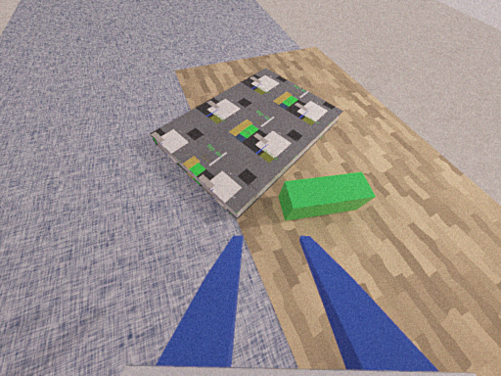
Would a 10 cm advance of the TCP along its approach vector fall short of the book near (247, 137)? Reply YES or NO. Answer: YES
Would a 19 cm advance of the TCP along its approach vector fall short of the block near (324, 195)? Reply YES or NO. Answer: NO
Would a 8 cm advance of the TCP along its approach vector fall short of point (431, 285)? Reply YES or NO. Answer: NO
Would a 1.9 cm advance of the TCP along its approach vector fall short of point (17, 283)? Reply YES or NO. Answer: YES
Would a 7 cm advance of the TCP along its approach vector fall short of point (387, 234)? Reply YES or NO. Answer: YES
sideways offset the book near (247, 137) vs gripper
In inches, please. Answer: 0.8 in left
